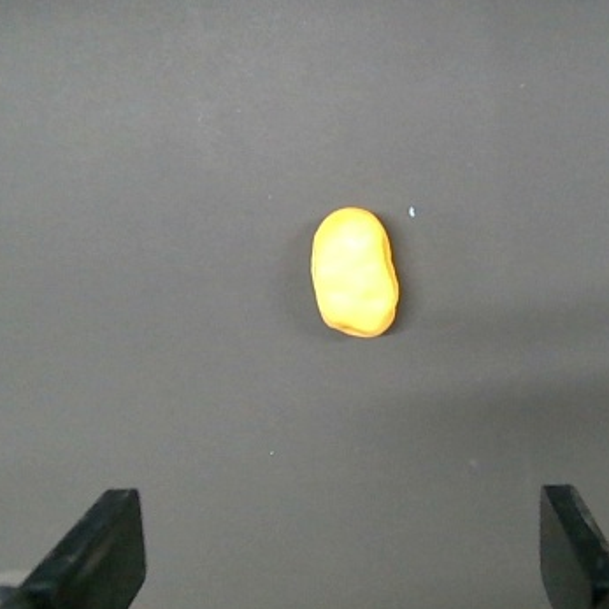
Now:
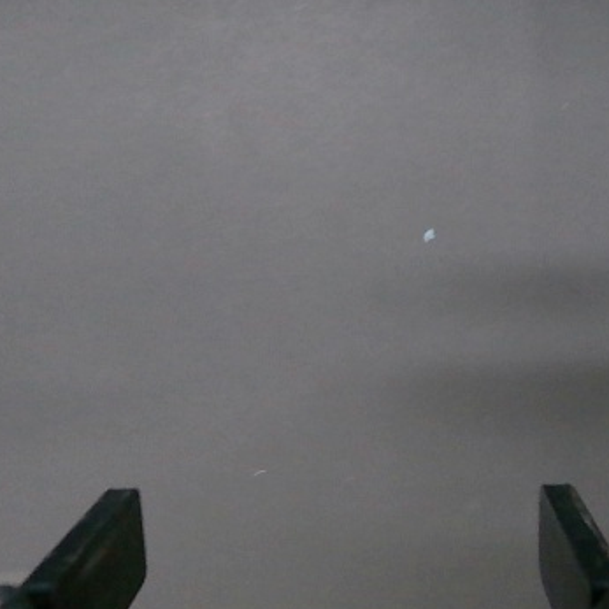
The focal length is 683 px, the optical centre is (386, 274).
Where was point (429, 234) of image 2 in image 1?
[411, 212]
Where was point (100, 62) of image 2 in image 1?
[96, 77]
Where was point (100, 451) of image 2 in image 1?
[115, 449]
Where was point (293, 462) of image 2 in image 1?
[302, 439]
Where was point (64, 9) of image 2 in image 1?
[59, 32]
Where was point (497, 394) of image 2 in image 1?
[486, 353]
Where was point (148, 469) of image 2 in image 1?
[162, 461]
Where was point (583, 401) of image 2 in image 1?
[564, 352]
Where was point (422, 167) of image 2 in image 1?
[400, 151]
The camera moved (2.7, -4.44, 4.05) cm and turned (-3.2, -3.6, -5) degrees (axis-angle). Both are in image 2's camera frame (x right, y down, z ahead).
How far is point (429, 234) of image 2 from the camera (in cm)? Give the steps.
Same point in image 1: (411, 212)
Lens distortion: small
Corrected for the turn = (411, 212) rotated by (3.2, 3.6, 5) degrees = (461, 177)
Shift in y = 177 - 234 = -57 px
Pixels from centre = 177 - 274 = -97 px
Depth = (focal length × move down - pixels from centre × move ahead) / shift = (683 × (-4.44) - (-97) × 4.05) / (-57) = (-3032.52 - (-392.85)) / (-57) = -2639.67 / (-57) = 46.3 cm
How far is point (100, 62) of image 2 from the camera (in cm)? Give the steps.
Same point in image 1: (96, 77)
Lens distortion: small
Corrected for the turn = (96, 77) rotated by (3.2, 3.6, 5) degrees = (160, 17)
Shift in x = 160 - 100 = 60 px
Pixels from centre = 160 - 386 = -226 px
Depth = (focal length × move right - pixels from centre × move ahead) / shift = (683 × 2.7 - (-226) × 4.05) / 60 = (1844.1 - (-915.3)) / 60 = 2759.4 / 60 = 46.0 cm
